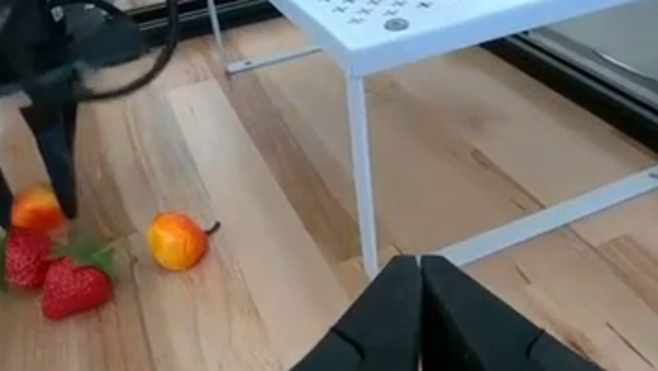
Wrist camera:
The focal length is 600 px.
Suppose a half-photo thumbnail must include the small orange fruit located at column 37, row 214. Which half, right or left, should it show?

Left.

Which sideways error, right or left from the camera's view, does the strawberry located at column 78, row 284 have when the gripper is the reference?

Left.

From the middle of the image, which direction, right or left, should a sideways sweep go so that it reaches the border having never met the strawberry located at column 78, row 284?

Right.

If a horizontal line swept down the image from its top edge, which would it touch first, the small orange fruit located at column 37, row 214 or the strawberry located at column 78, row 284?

The small orange fruit.

